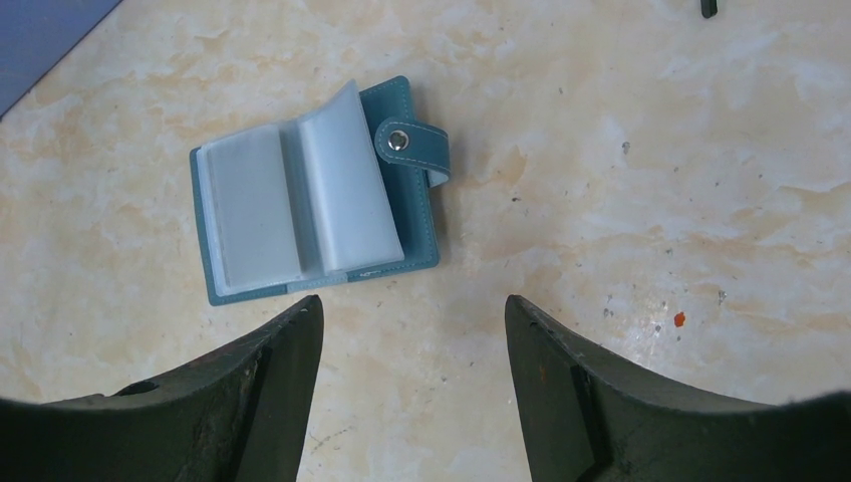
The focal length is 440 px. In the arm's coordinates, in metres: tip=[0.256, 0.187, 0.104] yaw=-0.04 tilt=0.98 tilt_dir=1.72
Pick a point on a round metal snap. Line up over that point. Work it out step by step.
Round metal snap: at (397, 141)
Going straight down, the gripper lands at: (462, 295)
Offset right in the image ≈ -0.022 m
Offset up in the image ≈ 0.074 m
Image right, in the arm's axes = (cos(yaw), sin(yaw)) = (cos(-0.04), sin(-0.04)) = (0.999, -0.040)
Image up, in the arm's axes = (-sin(yaw), cos(yaw)) = (0.040, 0.999)
Move = offset right · image right + offset up · image up = -0.022 · (0.999, -0.040) + 0.074 · (0.040, 0.999) = (-0.019, 0.075) m
New position = tip + move = (0.256, 0.187) + (-0.019, 0.075) = (0.237, 0.262) m
Length of the move = √((-0.019)² + 0.075²) = 0.077 m
Lined up already (within 0.02 m)? 0.077 ≥ 0.02, so no
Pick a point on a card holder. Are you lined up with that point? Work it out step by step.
Card holder: at (311, 183)
Going straight down, the gripper lands at: (462, 295)
Offset right in the image ≈ -0.086 m
Offset up in the image ≈ 0.065 m
Image right, in the arm's axes = (cos(yaw), sin(yaw)) = (cos(-0.04), sin(-0.04)) = (0.999, -0.040)
Image up, in the arm's axes = (-sin(yaw), cos(yaw)) = (0.040, 0.999)
Move = offset right · image right + offset up · image up = -0.086 · (0.999, -0.040) + 0.065 · (0.040, 0.999) = (-0.083, 0.068) m
New position = tip + move = (0.256, 0.187) + (-0.083, 0.068) = (0.173, 0.255) m
Length of the move = √((-0.083)² + 0.068²) = 0.107 m
Lined up (within 0.02 m)? 0.107 ≥ 0.02, so no
